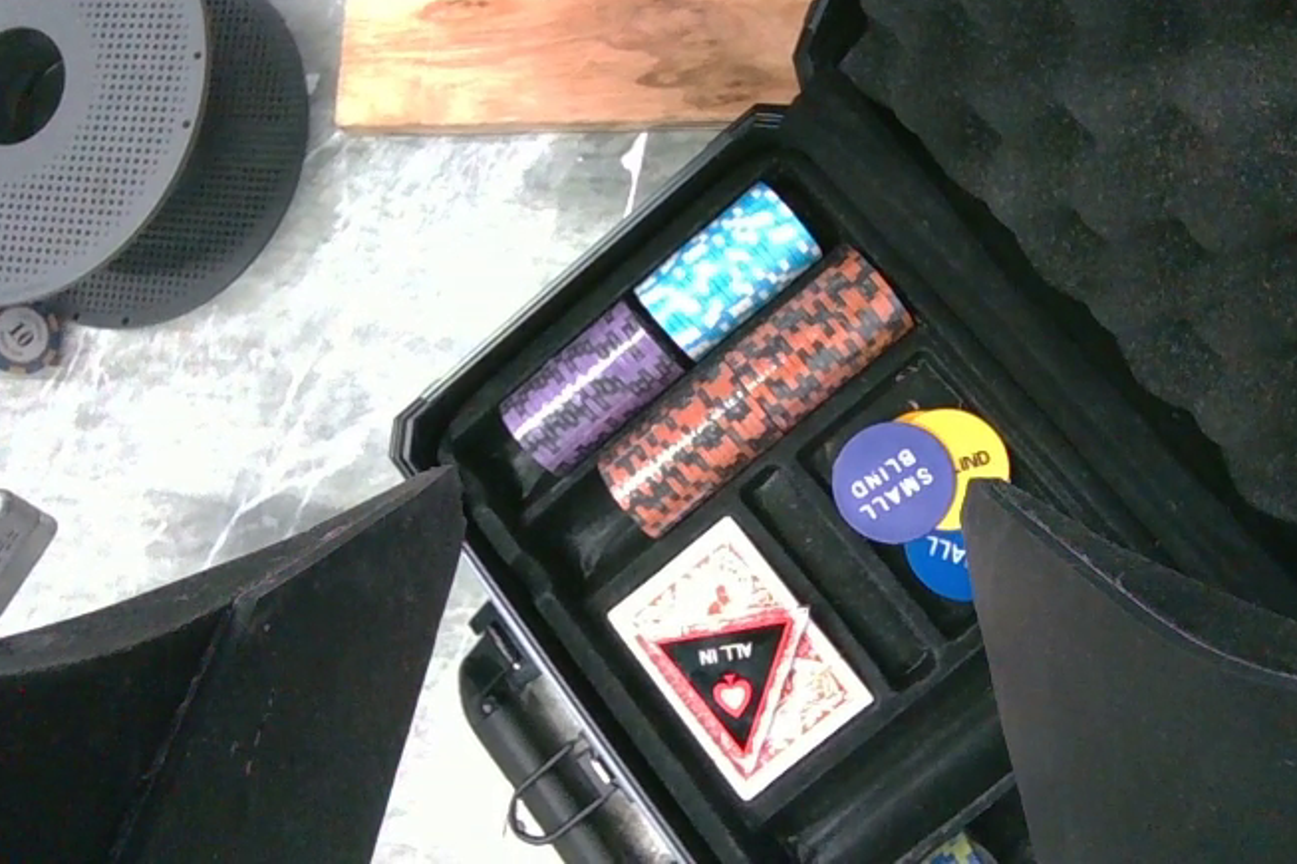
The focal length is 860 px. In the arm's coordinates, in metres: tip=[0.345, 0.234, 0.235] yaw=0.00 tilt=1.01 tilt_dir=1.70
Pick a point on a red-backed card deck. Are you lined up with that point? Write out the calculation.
Red-backed card deck: at (763, 690)
Spot straight below the gripper: (828, 492)
Offset right in the picture ~ -0.025 m
Offset up in the picture ~ -0.075 m
Picture right, in the arm's axes = (cos(yaw), sin(yaw)) = (cos(0.00), sin(0.00)) = (1.000, 0.000)
Picture up, in the arm's axes = (-sin(yaw), cos(yaw)) = (0.000, 1.000)
Move = offset right * picture right + offset up * picture up = -0.025 * (1.000, 0.000) + (-0.075) * (0.000, 1.000) = (-0.025, -0.075) m
New position = tip + move = (0.345, 0.234) + (-0.025, -0.075) = (0.320, 0.159) m
Distance to move = sqrt((-0.025)**2 + (-0.075)**2) = 0.079 m
Lined up (within 0.02 m)? 0.079 >= 0.02, so no
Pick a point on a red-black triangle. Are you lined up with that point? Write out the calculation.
Red-black triangle: at (721, 660)
Spot straight below the gripper: (828, 492)
Offset right in the picture ~ -0.041 m
Offset up in the picture ~ -0.065 m
Picture right, in the arm's axes = (cos(yaw), sin(yaw)) = (cos(0.00), sin(0.00)) = (1.000, 0.000)
Picture up, in the arm's axes = (-sin(yaw), cos(yaw)) = (0.000, 1.000)
Move = offset right * picture right + offset up * picture up = -0.041 * (1.000, 0.000) + (-0.065) * (0.000, 1.000) = (-0.041, -0.065) m
New position = tip + move = (0.345, 0.234) + (-0.041, -0.065) = (0.304, 0.169) m
Distance to move = sqrt((-0.041)**2 + (-0.065)**2) = 0.077 m
Lined up (within 0.02 m)? 0.077 >= 0.02, so no
